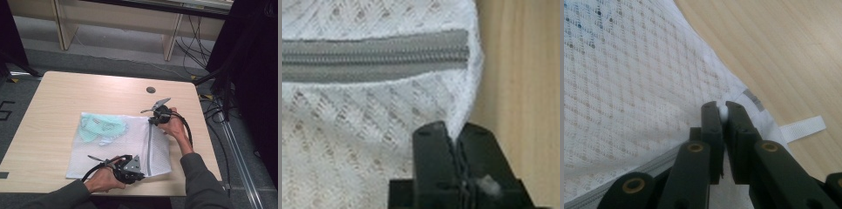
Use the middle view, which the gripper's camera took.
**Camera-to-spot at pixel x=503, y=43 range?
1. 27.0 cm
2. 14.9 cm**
2.

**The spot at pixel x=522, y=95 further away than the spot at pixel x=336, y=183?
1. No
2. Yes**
2.

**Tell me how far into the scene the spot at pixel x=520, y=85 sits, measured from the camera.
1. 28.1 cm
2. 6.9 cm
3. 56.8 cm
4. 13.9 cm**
4.

